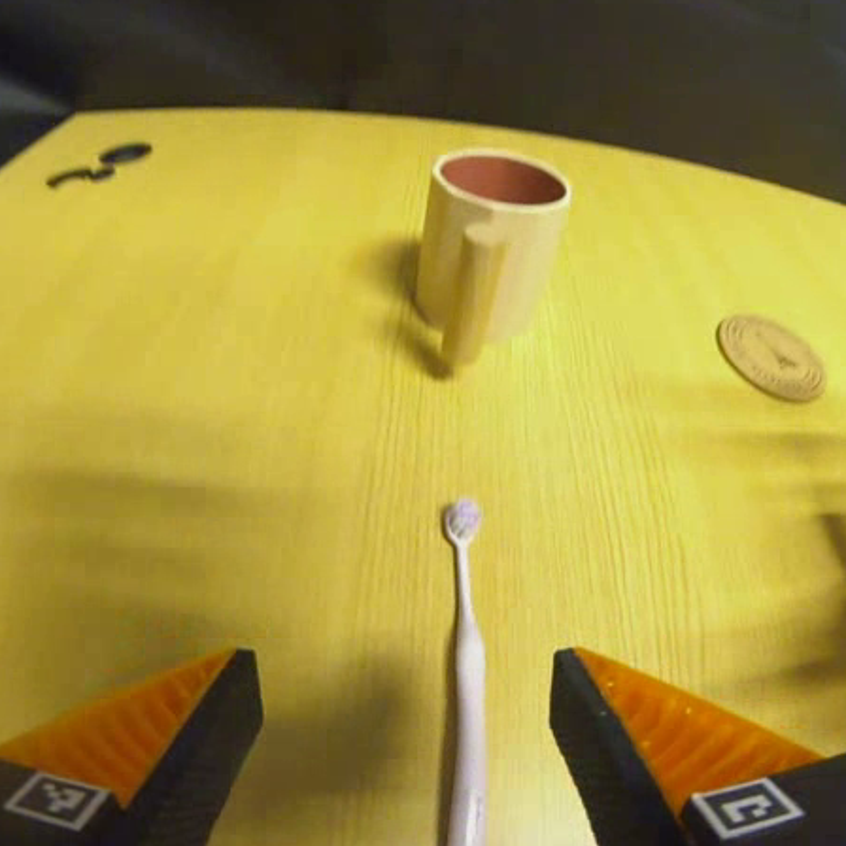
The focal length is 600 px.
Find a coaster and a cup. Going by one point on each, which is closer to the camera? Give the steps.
Coaster: at (773, 359), depth ≈ 37.7 cm
Cup: at (471, 293), depth ≈ 28.8 cm
Compare the depths: 28.8 < 37.7
Closer: cup
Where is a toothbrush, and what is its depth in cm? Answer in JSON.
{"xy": [463, 831], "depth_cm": 16.1}
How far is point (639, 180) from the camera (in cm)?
55.8
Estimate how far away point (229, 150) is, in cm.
52.1
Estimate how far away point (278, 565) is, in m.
0.243
